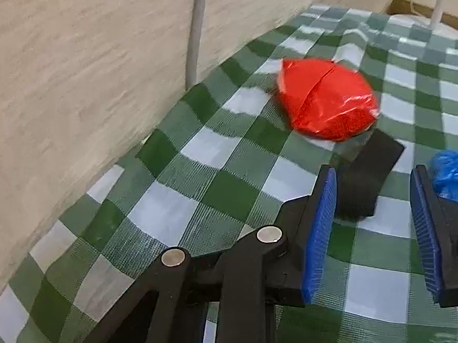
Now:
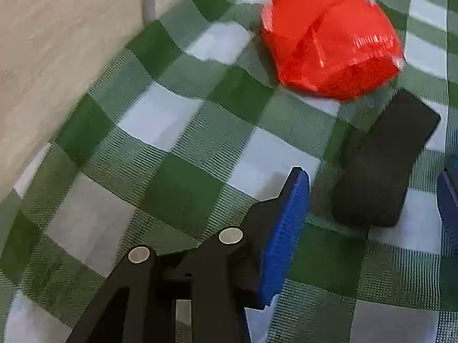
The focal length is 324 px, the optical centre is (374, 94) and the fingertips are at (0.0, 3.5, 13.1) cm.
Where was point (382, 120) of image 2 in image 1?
[363, 151]
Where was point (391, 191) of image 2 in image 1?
[368, 191]
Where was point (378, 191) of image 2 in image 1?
[360, 191]
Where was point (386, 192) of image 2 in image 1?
[365, 195]
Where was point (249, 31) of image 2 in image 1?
[267, 93]
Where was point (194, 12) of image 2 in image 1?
[225, 78]
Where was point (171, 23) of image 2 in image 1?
[211, 85]
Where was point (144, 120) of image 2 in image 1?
[199, 151]
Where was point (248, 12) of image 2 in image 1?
[264, 79]
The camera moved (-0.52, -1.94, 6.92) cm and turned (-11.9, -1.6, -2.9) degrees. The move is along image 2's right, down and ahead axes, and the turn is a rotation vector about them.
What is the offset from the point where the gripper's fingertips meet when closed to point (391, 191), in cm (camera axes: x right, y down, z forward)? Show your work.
Same point in image 1: (368, 191)
Lens distortion: small
With the camera's turn undone = (368, 191) rotated by (11.9, 1.6, 2.9) degrees = (374, 121)
Disparity in y = 121 - 191 = -70 px
Pixels from centre = 121 - 94 = 27 px
Depth = (focal length * move down - pixels from centre * move ahead) / disparity = (324 * (-1.94) - 27 * 6.92) / (-70) = (-628.56 - 186.84) / (-70) = -815.4 / (-70) = 11.6 cm
Right of the camera = (x - centre x) * depth / focal length = (391 - 374) * 11.6 / 324 = 0.6 cm
Down from the camera = (y - centre y) * depth / focal length = (191 - 94) * 11.6 / 324 = 3.5 cm
From the fingertips = (right, down, depth) - fingertips = (0.6, 3.5, 11.6) - (0.0, 3.5, 13.1) = (0.6, 0.0, -1.5) cm
Between the fingers? yes
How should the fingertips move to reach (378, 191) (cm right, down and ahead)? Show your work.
Same point in image 1: (360, 191)
Lens distortion: small
With the camera's turn undone = (360, 191) rotated by (11.9, 1.6, 2.9) degrees = (366, 120)
Disparity in y = 120 - 191 = -71 px
Pixels from centre = 120 - 94 = 26 px
Depth = (focal length * move down - pixels from centre * move ahead) / disparity = (324 * (-1.94) - 26 * 6.92) / (-71) = (-628.56 - 179.92) / (-71) = -808.48 / (-71) = 11.4 cm
Right of the camera = (x - centre x) * depth / focal length = (378 - 374) * 11.4 / 324 = 0.1 cm
Down from the camera = (y - centre y) * depth / focal length = (191 - 94) * 11.4 / 324 = 3.4 cm
From the fingertips = (right, down, depth) - fingertips = (0.1, 3.4, 11.4) - (0.0, 3.5, 13.1) = (0.1, -0.1, -1.7) cm
Between the fingers? yes
